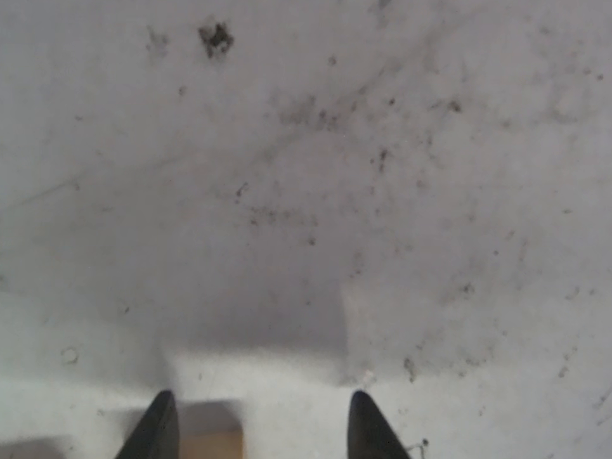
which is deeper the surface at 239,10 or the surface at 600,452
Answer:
The surface at 600,452.
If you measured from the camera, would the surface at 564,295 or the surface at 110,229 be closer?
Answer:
The surface at 110,229.
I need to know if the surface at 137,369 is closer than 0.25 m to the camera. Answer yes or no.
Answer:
Yes.
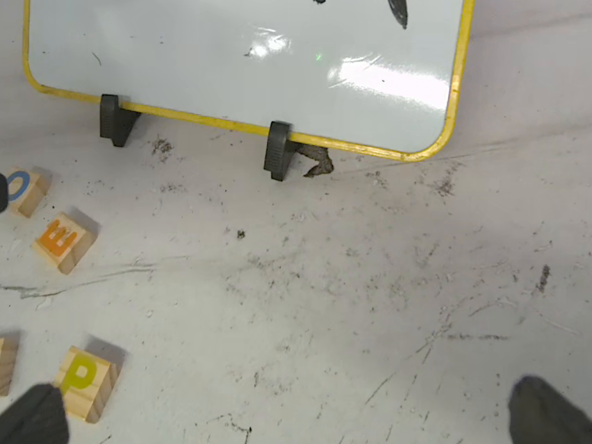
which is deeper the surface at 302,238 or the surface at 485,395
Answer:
The surface at 302,238.
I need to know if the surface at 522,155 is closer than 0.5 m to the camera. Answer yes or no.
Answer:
Yes.
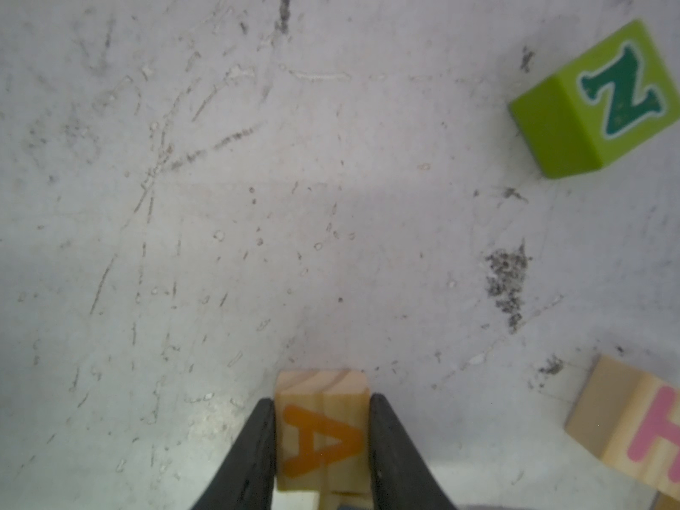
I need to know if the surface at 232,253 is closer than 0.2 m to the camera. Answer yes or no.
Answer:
Yes.
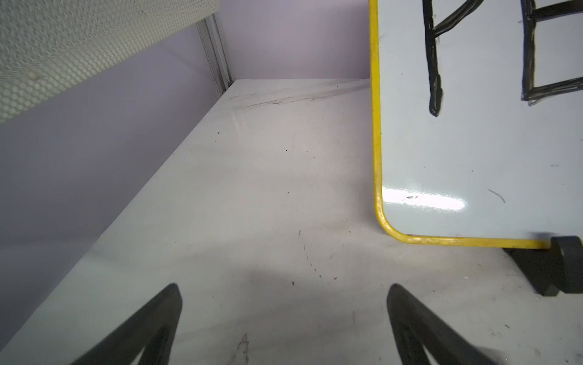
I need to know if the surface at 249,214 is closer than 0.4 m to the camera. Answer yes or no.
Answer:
Yes.
